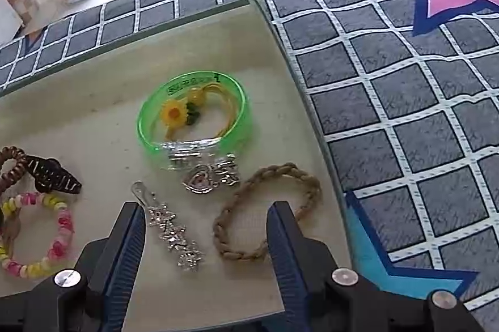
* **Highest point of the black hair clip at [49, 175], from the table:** 1.3 inches
